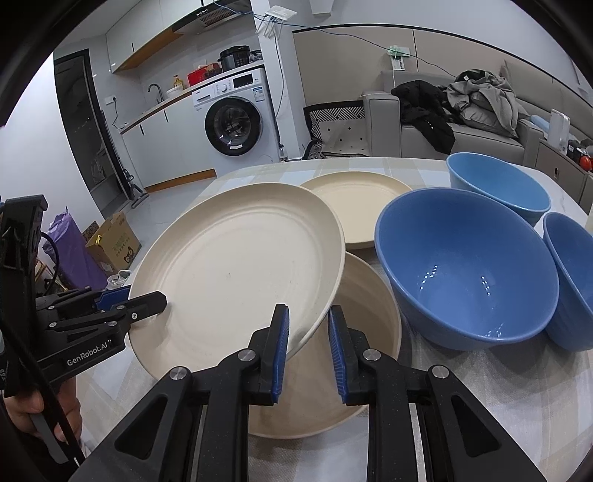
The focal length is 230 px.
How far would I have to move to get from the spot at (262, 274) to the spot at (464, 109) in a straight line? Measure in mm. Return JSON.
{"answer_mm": 2003}
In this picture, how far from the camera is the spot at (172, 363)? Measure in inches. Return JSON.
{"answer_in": 6}
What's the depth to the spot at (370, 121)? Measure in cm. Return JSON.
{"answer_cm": 130}
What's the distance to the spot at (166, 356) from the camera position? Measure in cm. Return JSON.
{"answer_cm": 15}
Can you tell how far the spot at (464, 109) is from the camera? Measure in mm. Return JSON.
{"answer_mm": 1187}
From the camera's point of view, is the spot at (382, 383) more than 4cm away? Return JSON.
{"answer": true}
